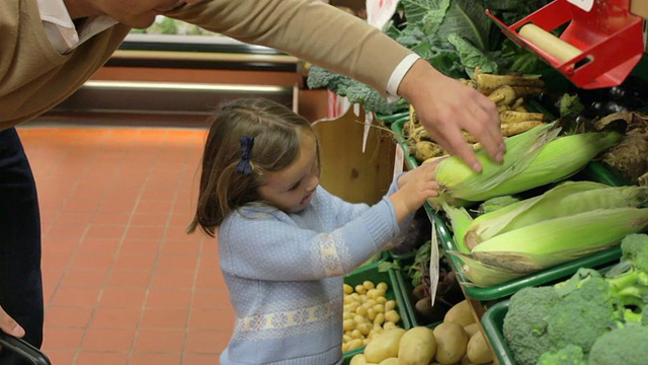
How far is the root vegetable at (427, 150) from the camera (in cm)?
190.6
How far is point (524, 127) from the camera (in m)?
1.80
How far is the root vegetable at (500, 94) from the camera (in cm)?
195.5
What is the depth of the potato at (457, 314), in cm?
231.1
